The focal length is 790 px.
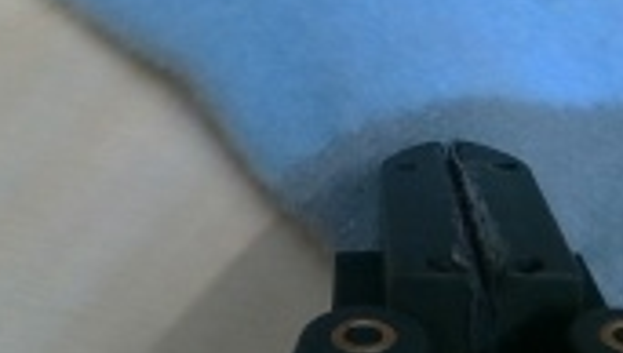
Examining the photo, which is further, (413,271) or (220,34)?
(220,34)

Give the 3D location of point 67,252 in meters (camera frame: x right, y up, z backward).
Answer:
(-0.034, -0.011, -0.115)

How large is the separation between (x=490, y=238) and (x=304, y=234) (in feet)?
0.117

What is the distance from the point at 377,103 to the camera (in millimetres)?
104

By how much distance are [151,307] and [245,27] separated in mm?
41

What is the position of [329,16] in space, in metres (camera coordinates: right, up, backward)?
(0.003, 0.022, -0.110)

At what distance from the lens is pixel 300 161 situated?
0.106m

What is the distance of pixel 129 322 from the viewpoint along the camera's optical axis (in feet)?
0.368

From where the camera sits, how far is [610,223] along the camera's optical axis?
3.93 inches

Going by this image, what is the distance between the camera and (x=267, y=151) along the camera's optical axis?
0.383ft

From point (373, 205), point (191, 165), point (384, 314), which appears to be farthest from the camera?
point (191, 165)

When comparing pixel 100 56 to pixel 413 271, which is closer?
pixel 413 271

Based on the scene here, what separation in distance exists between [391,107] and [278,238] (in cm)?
2.7

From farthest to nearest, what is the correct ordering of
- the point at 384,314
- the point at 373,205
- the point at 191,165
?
the point at 191,165
the point at 373,205
the point at 384,314

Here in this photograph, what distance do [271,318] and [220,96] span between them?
3.5 centimetres

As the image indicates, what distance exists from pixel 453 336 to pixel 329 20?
2.03 inches

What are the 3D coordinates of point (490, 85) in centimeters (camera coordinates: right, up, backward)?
(2.5, 1.2, -10.7)

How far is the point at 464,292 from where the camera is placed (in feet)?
0.248

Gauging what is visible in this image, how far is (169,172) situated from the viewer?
0.392ft

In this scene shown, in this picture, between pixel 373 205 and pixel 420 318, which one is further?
pixel 373 205

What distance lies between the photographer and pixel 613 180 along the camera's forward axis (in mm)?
103

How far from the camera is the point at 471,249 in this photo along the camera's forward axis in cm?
8.3

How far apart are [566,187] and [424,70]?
0.080ft
